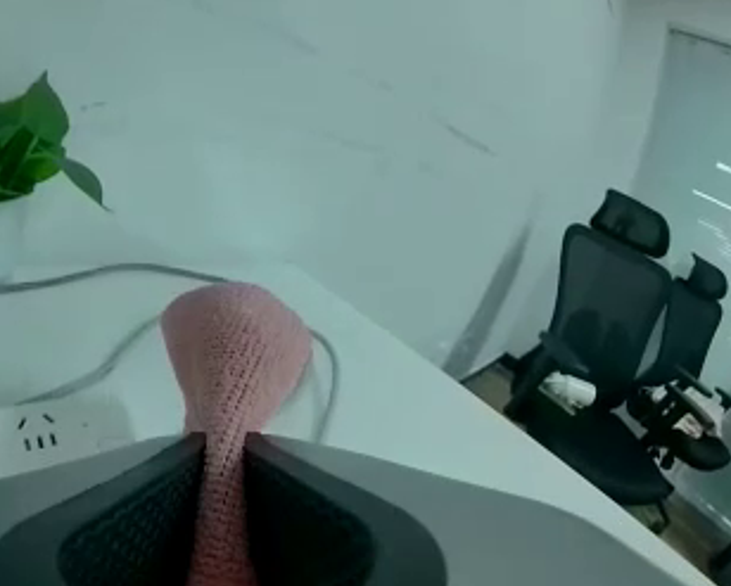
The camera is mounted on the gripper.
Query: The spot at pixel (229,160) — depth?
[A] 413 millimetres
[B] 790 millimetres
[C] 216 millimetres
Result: A
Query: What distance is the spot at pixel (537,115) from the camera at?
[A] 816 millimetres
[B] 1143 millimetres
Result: B
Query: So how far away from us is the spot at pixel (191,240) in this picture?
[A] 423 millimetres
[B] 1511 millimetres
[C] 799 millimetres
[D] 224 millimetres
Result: A
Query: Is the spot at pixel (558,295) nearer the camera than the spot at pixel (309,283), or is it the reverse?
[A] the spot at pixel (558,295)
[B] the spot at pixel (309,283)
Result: B
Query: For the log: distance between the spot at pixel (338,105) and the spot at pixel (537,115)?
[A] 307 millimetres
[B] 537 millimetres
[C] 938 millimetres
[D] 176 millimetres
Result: C
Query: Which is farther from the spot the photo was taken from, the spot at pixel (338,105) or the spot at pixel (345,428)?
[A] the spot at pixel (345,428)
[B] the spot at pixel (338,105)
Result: B
